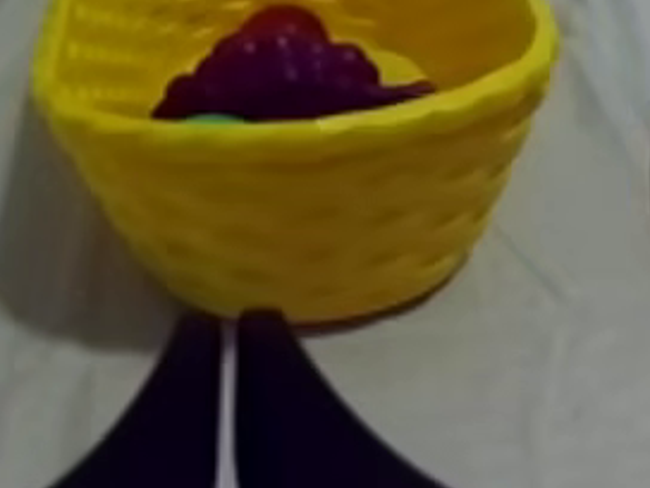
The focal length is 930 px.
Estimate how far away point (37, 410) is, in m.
0.346
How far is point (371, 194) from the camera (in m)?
0.309
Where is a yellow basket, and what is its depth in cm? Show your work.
Position in the image: (314, 218)
Edge pixels: (34, 76), (542, 93)
Apparent size = sqrt((542 - 34)^2 + (93 - 76)^2) = 508 px
Physical size: about 17.9 cm
Depth = focal length * physical size / apparent size = 930 * 17.9 / 508 = 32.8 cm
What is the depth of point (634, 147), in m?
0.406
